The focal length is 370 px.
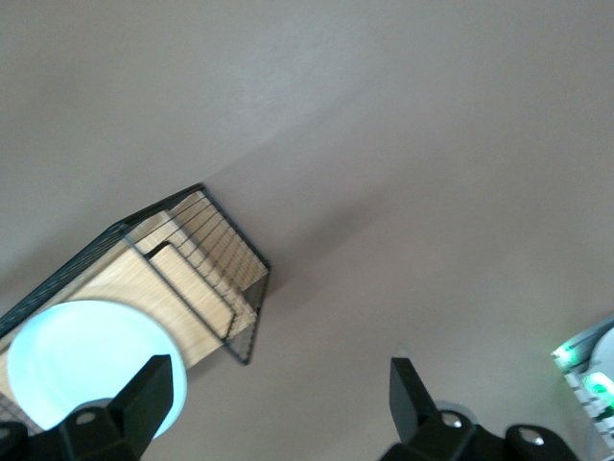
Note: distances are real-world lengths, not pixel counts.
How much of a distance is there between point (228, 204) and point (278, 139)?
0.11m

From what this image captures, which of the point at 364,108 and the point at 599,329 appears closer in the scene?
the point at 364,108

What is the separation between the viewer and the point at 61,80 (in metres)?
0.48

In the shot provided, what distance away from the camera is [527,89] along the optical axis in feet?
1.62

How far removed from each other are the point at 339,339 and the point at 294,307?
91 millimetres

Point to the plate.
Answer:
(77,361)

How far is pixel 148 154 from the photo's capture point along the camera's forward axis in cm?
50.5

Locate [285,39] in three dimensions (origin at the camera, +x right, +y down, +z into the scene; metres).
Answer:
(-0.031, -0.245, 0.470)

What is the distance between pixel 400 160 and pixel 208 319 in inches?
12.81

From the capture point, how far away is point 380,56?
478 mm

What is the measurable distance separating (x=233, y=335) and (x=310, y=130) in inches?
11.08

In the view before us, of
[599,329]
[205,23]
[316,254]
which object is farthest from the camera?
[599,329]

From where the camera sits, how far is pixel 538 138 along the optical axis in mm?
511

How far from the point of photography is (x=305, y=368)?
0.60 m

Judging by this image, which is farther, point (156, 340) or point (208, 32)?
point (208, 32)

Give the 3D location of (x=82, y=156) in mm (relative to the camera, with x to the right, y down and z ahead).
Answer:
(-311, -104, 504)

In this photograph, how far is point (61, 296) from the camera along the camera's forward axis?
0.39 m

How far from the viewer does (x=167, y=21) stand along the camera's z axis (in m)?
0.46
